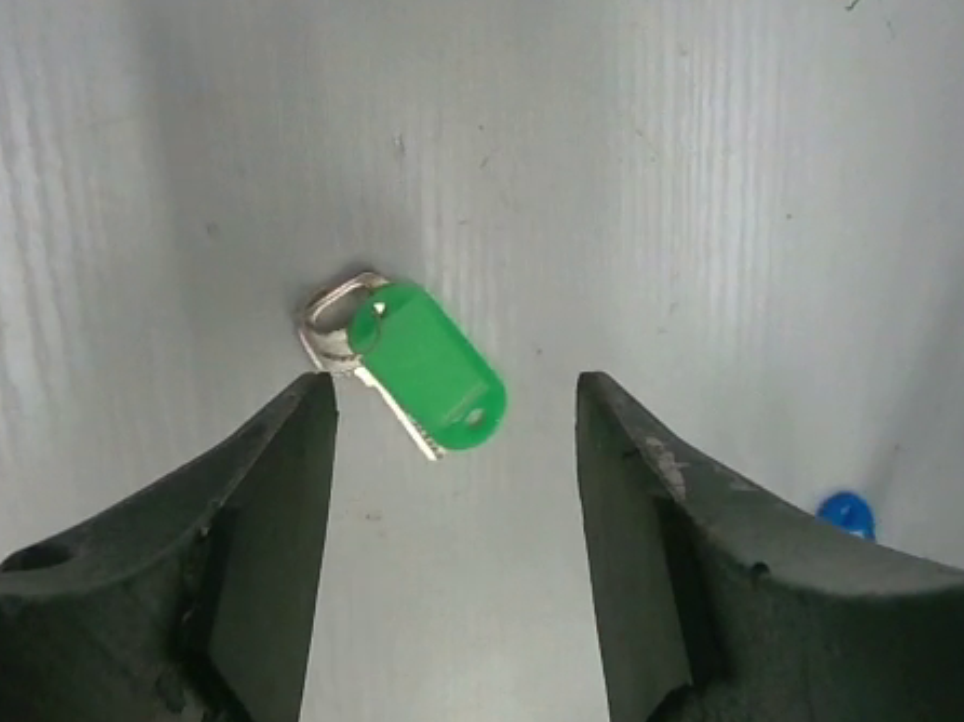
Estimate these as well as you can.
**Question:** how far apart the white table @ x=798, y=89 and the green-head key @ x=435, y=366
(Unit: inches) Answer in JSON.
**Answer:** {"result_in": 4.5}

**Question:** What's the range from the camera to the white table, in inches? Answer in JSON.
**Answer:** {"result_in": 8.3}

**Question:** Can you estimate how wide the green-head key actually is, in inches? Answer in JSON.
**Answer:** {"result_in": 1.0}

**Question:** What's the z-distance of the green-head key from the camera, in inches? Answer in JSON.
**Answer:** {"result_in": 7.7}

